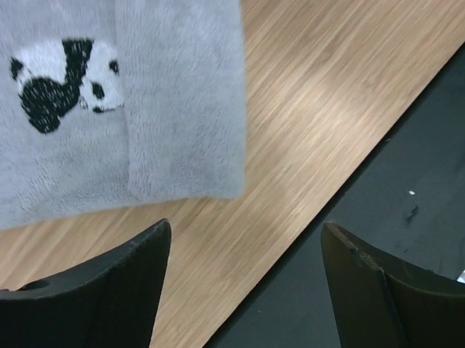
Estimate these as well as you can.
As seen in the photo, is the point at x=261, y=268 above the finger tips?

no

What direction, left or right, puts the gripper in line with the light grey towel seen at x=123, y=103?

left

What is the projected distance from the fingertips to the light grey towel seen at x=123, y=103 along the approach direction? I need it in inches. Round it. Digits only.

3

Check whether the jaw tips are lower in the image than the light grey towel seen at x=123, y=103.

yes

